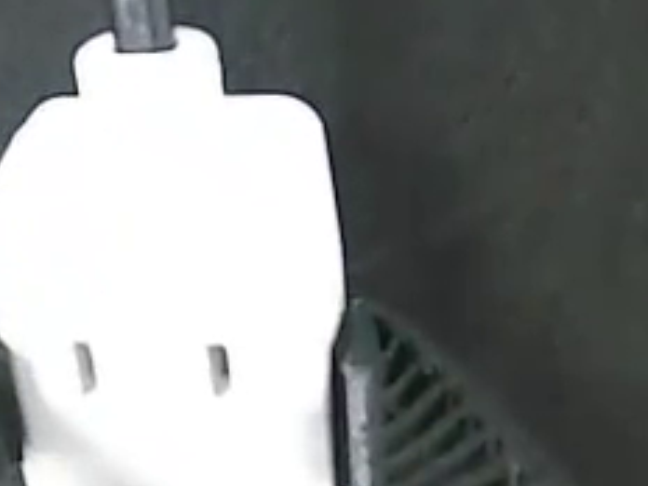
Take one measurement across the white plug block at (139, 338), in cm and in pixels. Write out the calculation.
Actual size ≈ 3.1 cm
Endpoints: (3, 341), (333, 334)
Apparent size = √((333 − 3)² + (341 − 334)²) = 330 px
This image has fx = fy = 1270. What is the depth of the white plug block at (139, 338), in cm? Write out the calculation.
Distance = focal length × actual size ÷ apparent size = 1270 × 3.1 ÷ 330 = 11.9 cm
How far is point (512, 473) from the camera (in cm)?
10.2
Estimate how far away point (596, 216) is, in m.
0.144
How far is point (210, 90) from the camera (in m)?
0.115
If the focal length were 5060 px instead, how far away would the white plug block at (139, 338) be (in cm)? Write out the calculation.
Distance = focal length × actual size ÷ apparent size = 5060 × 3.1 ÷ 330 = 47.5 cm
